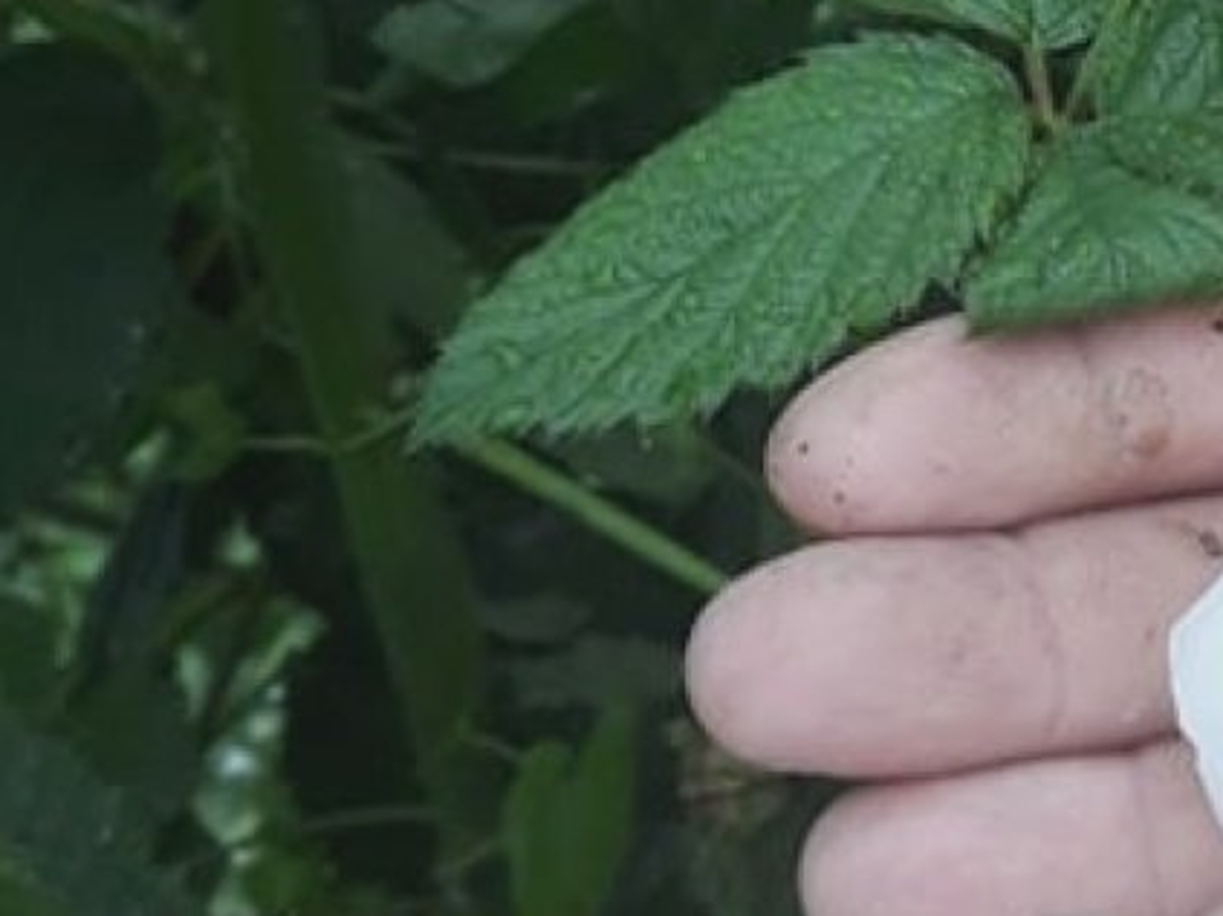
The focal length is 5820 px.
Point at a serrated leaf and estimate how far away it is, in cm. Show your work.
Position in the image: (741, 244)
Opposite edges: (417, 431), (1013, 93)
Size in pixels = sqrt((1013 - 417)^2 + (431 - 93)^2) = 685 px
True size: about 5.5 cm
Depth = focal length * true size / size in pixels = 5820 * 5.5 / 685 = 46.7 cm
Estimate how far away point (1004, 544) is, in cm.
48.1
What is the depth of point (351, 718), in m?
0.587
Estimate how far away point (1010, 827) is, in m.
0.480
